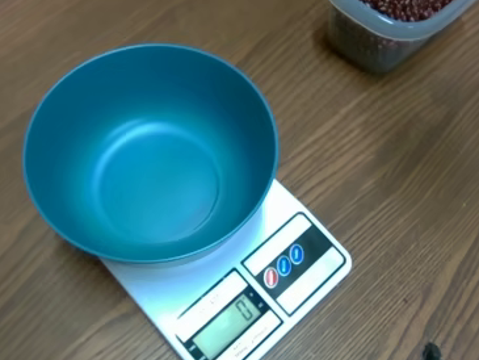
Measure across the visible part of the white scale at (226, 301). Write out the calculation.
True span ≈ 15.1 cm
Edge pixels: (159, 330), (305, 207)
Span in pixels = √((305 - 159)² + (330 - 207)²) = 191 px
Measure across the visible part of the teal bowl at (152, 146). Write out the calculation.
True span ≈ 16.6 cm
Edge pixels: (24, 153), (278, 153)
Span in pixels = 278 - 24 = 254 px
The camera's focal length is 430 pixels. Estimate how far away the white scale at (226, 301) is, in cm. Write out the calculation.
Distance = focal length · true span / span in pixels = 430 · 15.1 / 191 = 34.0 cm
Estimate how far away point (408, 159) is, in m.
0.395
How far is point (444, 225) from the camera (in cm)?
36.9
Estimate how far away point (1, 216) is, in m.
0.370
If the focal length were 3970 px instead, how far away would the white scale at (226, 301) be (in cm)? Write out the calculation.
Distance = focal length · true span / span in pixels = 3970 · 15.1 / 191 = 313.9 cm
